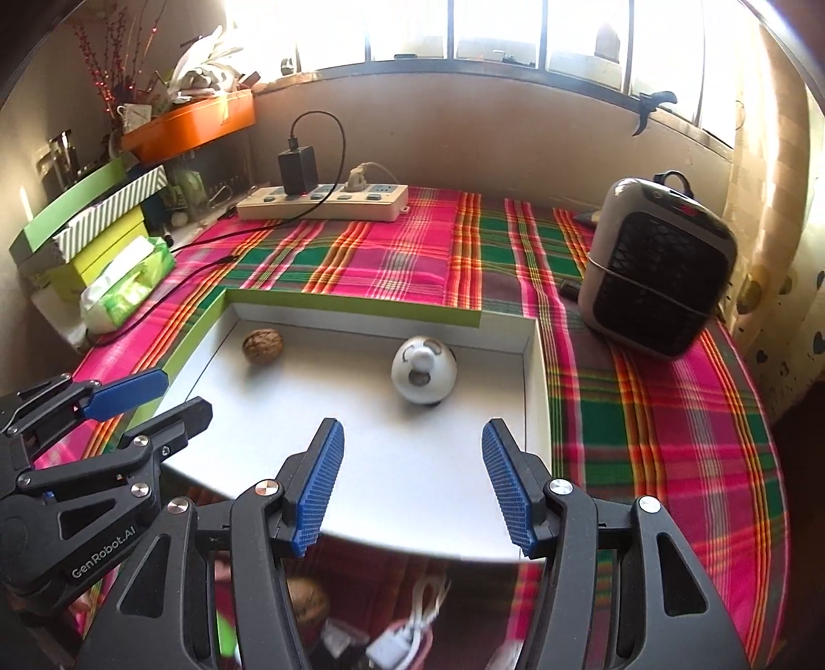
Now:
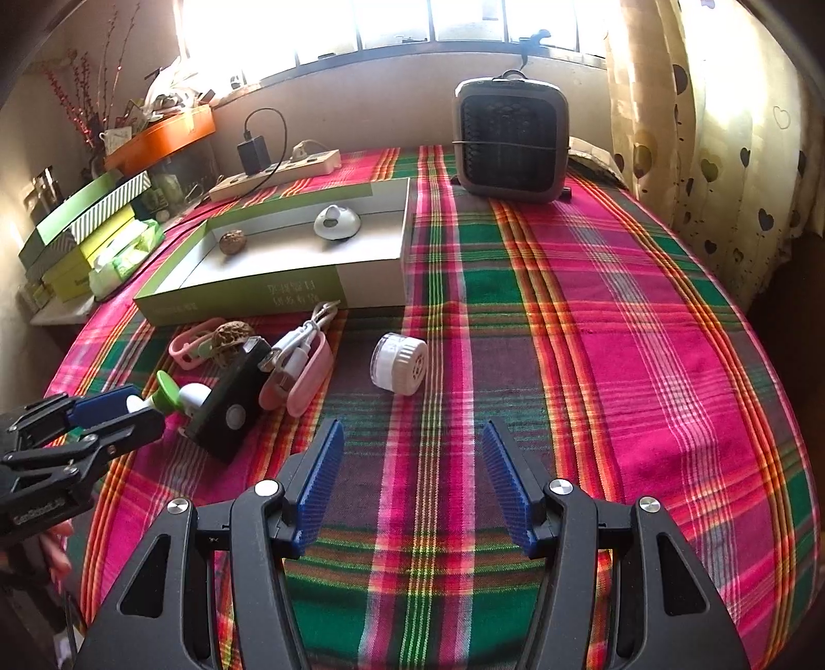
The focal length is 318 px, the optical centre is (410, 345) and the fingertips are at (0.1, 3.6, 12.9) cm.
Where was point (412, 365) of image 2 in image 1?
out of view
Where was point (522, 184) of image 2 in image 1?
[654, 342]
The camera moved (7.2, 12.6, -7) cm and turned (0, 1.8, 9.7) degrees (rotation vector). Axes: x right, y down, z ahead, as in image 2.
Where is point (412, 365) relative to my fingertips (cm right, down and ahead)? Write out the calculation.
Match in image 1: out of view, so can't triangulate
Depth by eye ≈ 14.2 cm
Right of the camera = (x − centre x) × depth ÷ focal length = (412 − 410) × 14.2 ÷ 318 = 0.1 cm
Down from the camera = (y − centre y) × depth ÷ focal length = (365 − 345) × 14.2 ÷ 318 = 0.9 cm
Offset = (right, down, depth) − fingertips = (0.1, 0.9, 14.2) − (0.1, 3.6, 12.9) = (0.0, -2.7, 1.3) cm
Between the fingers? no
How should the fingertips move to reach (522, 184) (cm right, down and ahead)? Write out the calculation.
Match in image 1: (654, 342)
Lens distortion: too large to triangulate
Depth by eye ≈ 27.3 cm
Right of the camera ≈ 11.1 cm
Down from the camera ≈ -16.1 cm
Offset = (right, down, depth) − fingertips = (11.1, -16.1, 27.3) − (0.1, 3.6, 12.9) = (11.0, -19.7, 14.4) cm
Between the fingers? no
